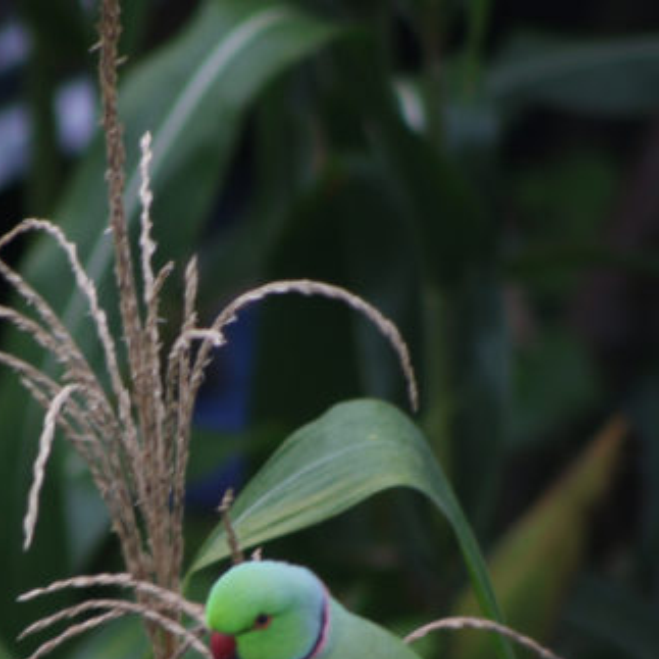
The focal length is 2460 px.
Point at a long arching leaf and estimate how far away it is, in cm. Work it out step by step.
Location: (351, 478)
Edge pixels: (270, 458), (482, 551)
Size in the image = √((482 − 270)² + (551 − 458)²) = 232 px
Real size ≈ 9.4 cm
Distance = focal length × real size / size in the image = 2460 × 9.4 / 232 = 99.7 cm
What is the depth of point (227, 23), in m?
1.37
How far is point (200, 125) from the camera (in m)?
1.32
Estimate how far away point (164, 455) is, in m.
0.91
